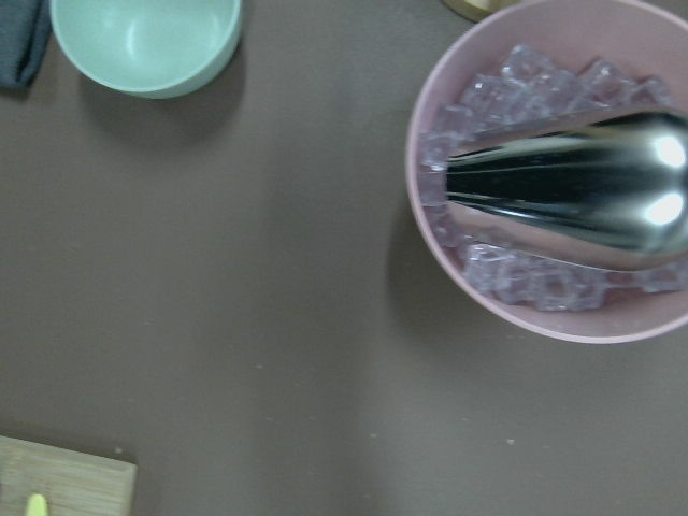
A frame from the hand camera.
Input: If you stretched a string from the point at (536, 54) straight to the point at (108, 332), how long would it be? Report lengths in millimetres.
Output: 362 mm.
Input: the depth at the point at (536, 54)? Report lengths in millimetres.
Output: 311 mm.
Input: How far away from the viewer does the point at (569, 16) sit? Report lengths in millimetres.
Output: 296 mm.
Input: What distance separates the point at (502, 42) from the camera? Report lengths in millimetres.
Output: 298 mm.
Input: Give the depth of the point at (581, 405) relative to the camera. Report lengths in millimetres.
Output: 356 mm.
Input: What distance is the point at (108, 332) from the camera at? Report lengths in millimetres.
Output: 382 mm.
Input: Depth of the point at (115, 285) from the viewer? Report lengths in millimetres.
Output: 385 mm.
